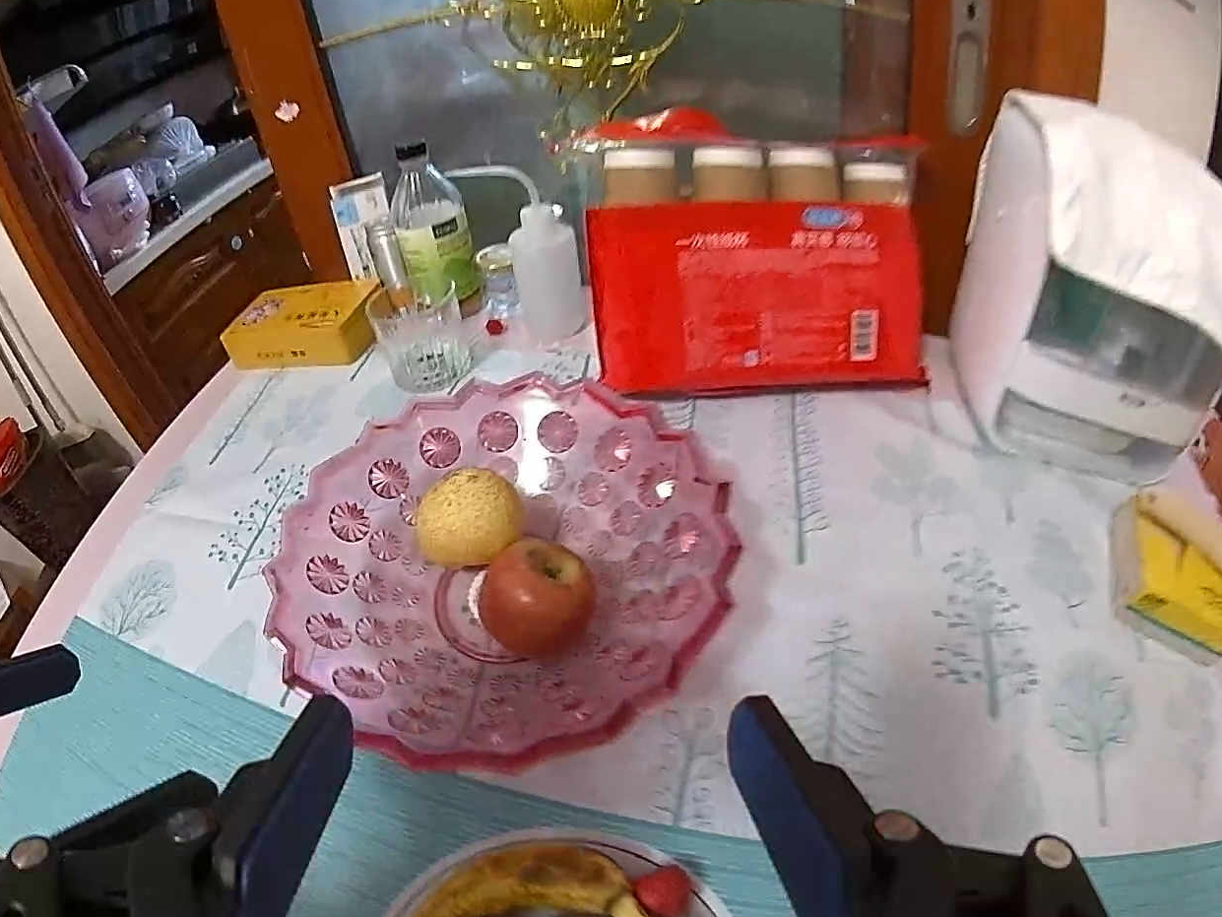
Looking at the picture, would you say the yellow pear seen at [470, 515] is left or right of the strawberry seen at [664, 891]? left
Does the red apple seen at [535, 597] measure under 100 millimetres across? Yes
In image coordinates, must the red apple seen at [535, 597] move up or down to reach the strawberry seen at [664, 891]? down
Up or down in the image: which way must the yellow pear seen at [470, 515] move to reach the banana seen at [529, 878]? down
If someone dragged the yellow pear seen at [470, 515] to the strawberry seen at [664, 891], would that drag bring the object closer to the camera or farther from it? closer
